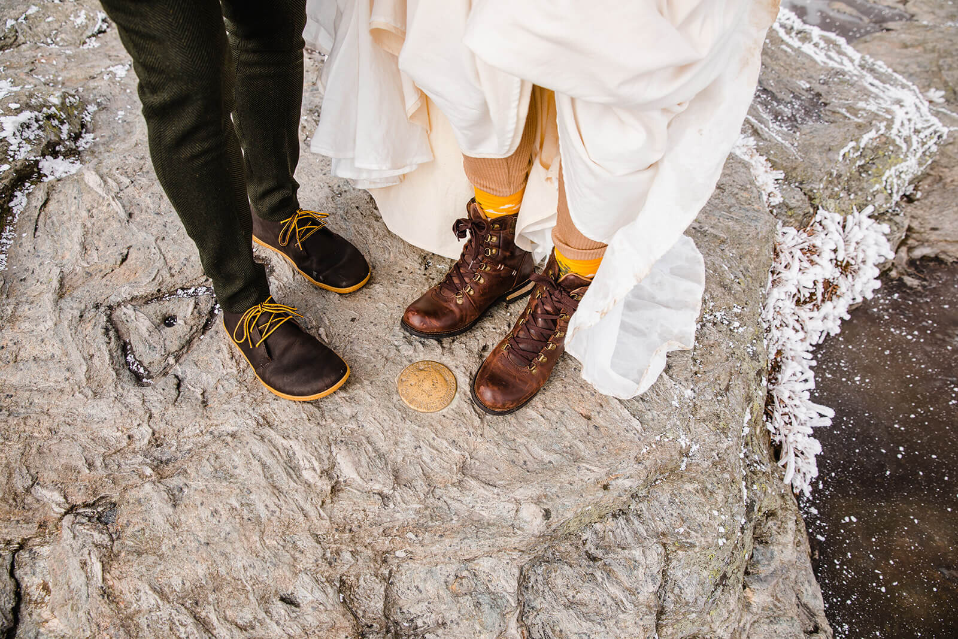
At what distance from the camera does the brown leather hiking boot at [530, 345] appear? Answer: 91.1 cm
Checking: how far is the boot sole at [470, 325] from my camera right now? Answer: 99.7 cm
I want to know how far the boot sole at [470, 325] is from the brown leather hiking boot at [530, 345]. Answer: 12.3 cm
